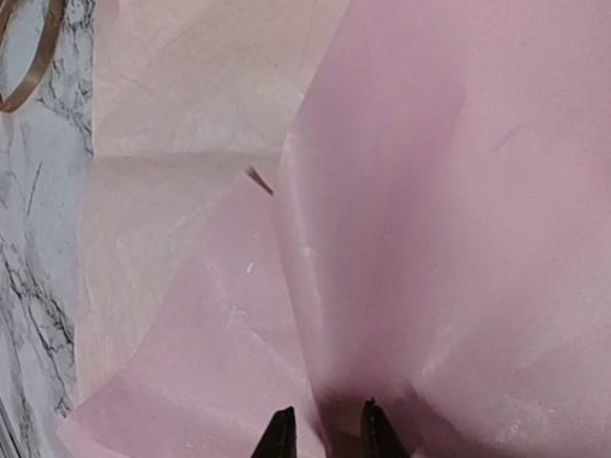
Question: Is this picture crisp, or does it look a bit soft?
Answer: It looks a bit soft, with fine details slightly smeared.

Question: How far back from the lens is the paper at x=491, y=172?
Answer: About 81 millimeters

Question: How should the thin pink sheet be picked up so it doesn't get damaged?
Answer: Gently, without tearing or creasing it

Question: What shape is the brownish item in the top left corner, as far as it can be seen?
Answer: A curved band

